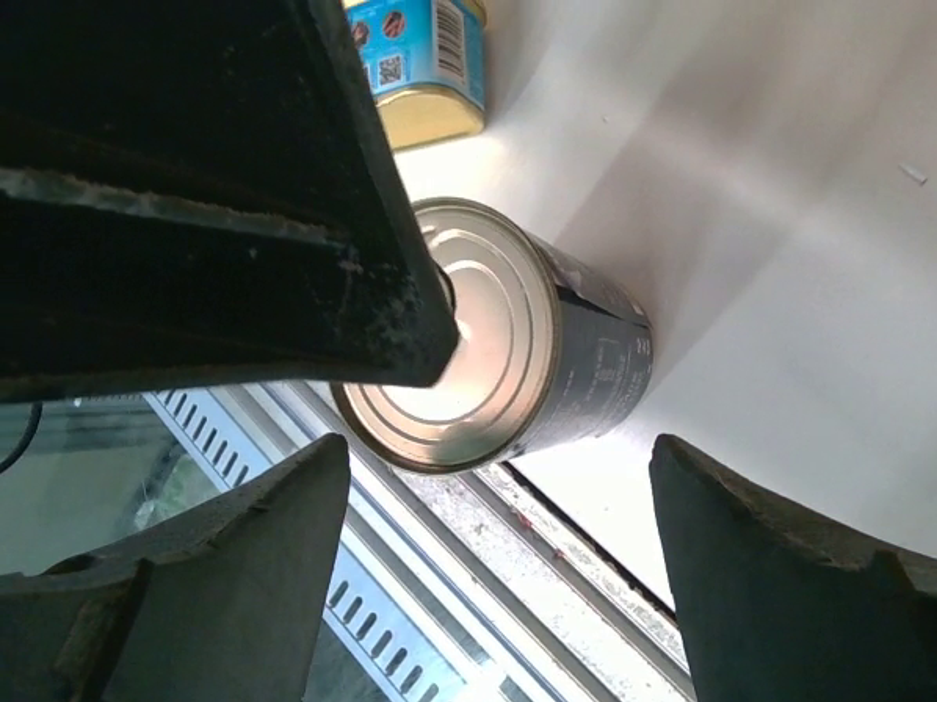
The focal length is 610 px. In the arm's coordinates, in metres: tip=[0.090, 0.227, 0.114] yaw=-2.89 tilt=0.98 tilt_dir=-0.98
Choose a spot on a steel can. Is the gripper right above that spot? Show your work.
Steel can: pixel (549, 369)
Where the gripper would land: (510, 442)
Error right in the picture ~ 0.011 m
Error up in the picture ~ 0.019 m
Picture right, in the arm's axes = (cos(yaw), sin(yaw)) = (cos(-2.89), sin(-2.89)) = (-0.969, -0.249)
Picture up, in the arm's axes = (-sin(yaw), cos(yaw)) = (0.249, -0.969)
Move = error right * picture right + error up * picture up = 0.011 * (-0.969, -0.249) + 0.019 * (0.249, -0.969) = (-0.006, -0.021) m
New position = tip + move = (0.090, 0.227) + (-0.006, -0.021) = (0.084, 0.206) m
Length of the move = sqrt((-0.006)**2 + (-0.021)**2) = 0.022 m
Lined up (within 0.02 m)? 0.022 >= 0.02, so no
